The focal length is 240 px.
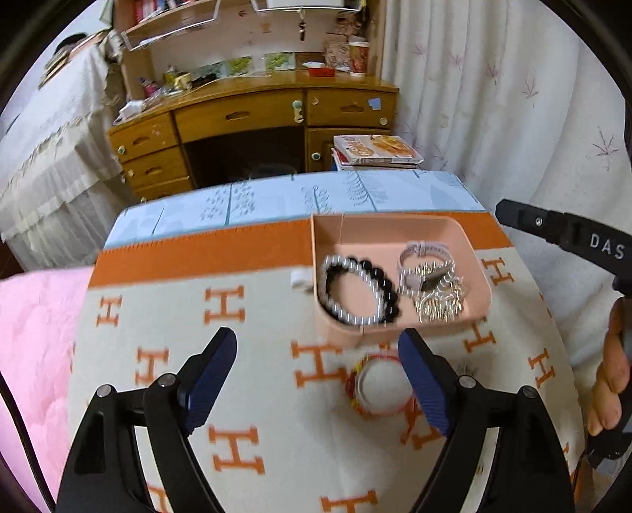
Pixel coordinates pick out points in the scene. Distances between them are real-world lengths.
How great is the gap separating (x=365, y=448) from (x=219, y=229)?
30.3 centimetres

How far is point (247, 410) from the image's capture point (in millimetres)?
178

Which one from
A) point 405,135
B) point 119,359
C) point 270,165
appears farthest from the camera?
point 270,165

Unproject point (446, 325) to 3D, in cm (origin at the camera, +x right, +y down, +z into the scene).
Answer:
(11.5, 5.0, 18.4)

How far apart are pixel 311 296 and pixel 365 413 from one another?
4.96 inches

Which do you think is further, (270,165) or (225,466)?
(270,165)

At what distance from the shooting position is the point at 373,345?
0.209 meters

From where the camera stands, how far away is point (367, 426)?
17.0cm

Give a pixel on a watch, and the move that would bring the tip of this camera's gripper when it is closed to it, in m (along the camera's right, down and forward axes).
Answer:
(424, 261), offset (0.130, -0.042, 0.138)

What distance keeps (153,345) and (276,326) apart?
0.139 meters

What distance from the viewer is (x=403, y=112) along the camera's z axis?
742 millimetres

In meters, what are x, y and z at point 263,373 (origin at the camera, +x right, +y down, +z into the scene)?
(-0.045, 0.095, 0.199)

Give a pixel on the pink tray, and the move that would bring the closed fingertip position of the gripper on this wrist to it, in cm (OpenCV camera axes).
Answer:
[398, 233], offset (9.8, -7.5, 14.0)

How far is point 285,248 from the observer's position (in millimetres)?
285

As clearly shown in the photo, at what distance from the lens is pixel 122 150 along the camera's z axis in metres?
0.686

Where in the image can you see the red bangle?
(377, 384)

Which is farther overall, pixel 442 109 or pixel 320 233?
pixel 442 109

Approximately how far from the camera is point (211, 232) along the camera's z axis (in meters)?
0.303

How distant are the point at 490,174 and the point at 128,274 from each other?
715 mm

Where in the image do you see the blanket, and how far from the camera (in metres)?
(165, 315), 0.229 metres

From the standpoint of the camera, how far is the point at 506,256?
0.277 metres
